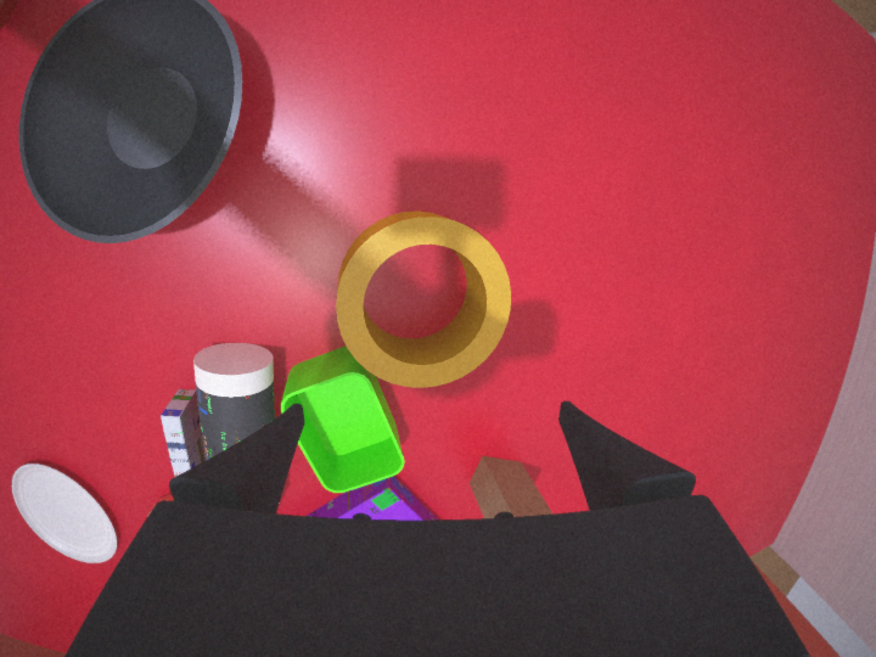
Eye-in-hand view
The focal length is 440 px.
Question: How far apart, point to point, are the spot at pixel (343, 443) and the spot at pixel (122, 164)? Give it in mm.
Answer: 268

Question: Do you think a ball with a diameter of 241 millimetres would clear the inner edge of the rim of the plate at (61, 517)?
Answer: no

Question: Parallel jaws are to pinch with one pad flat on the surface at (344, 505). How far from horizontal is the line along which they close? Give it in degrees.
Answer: 1

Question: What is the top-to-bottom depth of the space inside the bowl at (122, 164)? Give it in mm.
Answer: 51

